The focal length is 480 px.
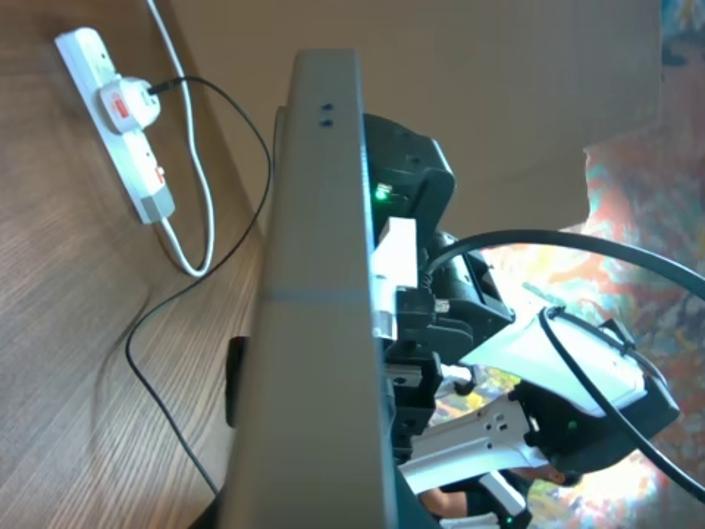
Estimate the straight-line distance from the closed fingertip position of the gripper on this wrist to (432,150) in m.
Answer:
0.188

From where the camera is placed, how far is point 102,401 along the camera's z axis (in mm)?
378

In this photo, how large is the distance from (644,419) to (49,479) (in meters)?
0.445

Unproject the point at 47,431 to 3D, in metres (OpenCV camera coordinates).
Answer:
(-0.212, 0.116, 0.316)

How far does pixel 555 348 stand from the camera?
1.128ft

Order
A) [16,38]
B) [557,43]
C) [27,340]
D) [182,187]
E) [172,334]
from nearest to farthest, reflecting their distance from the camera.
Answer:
[27,340]
[16,38]
[172,334]
[182,187]
[557,43]

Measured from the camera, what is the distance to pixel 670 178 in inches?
88.00

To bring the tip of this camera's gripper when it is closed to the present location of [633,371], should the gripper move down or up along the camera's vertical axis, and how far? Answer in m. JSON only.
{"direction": "down", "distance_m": 0.049}

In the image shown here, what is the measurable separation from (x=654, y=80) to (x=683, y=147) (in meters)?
1.626

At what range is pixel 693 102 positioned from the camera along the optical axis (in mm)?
2122

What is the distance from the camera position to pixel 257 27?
812mm

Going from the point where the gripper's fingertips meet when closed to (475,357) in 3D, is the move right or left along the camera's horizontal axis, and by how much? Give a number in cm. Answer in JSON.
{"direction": "right", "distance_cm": 8.8}

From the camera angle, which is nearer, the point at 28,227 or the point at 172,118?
the point at 28,227

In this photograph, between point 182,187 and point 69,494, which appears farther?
point 182,187

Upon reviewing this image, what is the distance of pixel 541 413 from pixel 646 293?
2.426 m

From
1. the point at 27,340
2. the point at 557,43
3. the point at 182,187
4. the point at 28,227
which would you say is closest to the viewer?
the point at 27,340

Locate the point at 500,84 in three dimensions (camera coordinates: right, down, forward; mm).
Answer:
(261, -320, 861)

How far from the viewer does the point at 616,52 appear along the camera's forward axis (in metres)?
0.849

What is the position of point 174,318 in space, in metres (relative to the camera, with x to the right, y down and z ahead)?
(-0.203, 0.061, 0.530)

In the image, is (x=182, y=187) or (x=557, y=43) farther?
(x=557, y=43)

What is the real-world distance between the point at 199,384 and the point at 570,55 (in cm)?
81.0

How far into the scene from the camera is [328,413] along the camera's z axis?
0.058 meters

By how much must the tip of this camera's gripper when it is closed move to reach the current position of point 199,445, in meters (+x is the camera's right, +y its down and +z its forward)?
(-0.162, 0.166, 0.418)

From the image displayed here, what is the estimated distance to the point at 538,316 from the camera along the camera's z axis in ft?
1.098

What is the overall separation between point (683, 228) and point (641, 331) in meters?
0.578

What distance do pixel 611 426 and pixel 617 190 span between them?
7.065 feet

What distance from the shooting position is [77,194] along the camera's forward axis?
1.353 ft
